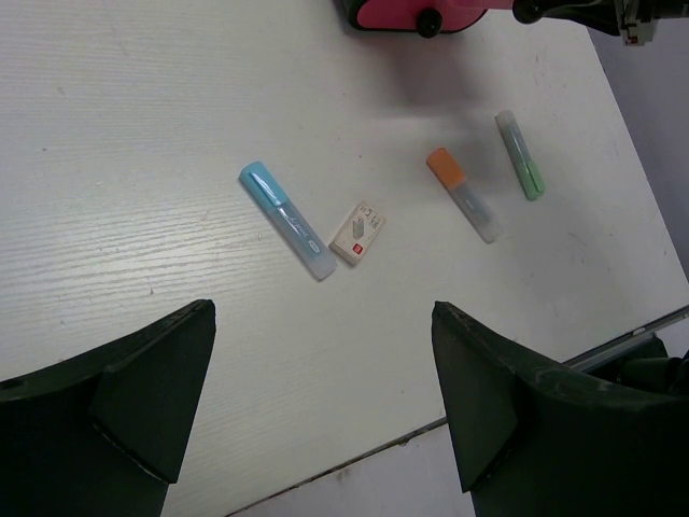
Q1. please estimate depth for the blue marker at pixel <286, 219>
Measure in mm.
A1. 368 millimeters

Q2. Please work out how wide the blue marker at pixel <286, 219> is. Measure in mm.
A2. 25 millimeters

